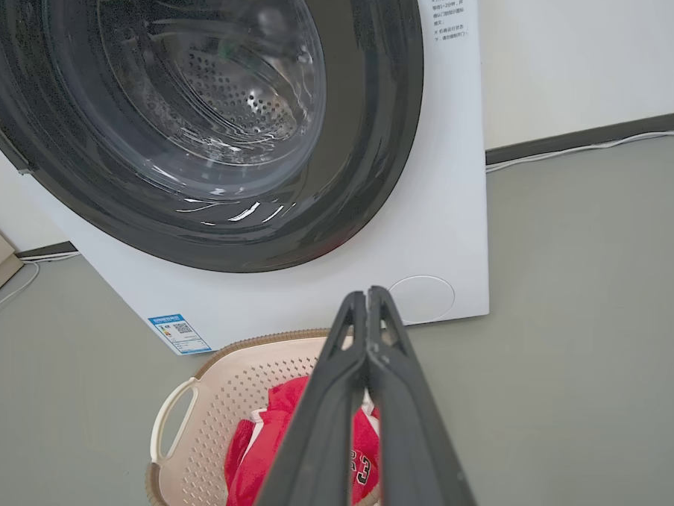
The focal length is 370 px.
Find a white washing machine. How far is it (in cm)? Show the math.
Position in the image: (150, 53)
Opposite edges: (11, 161), (484, 161)
Size in pixels = 484 - 11 = 473 px
Real size ≈ 59.3 cm
Distance = focal length * real size / size in pixels = 370 * 59.3 / 473 = 46.4 cm
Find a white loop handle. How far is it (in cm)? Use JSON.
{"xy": [187, 385], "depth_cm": 53.6}
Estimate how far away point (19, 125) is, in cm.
42.2
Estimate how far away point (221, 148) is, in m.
0.504
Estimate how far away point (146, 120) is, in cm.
48.4
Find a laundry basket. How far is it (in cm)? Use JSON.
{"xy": [263, 361], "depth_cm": 55.5}
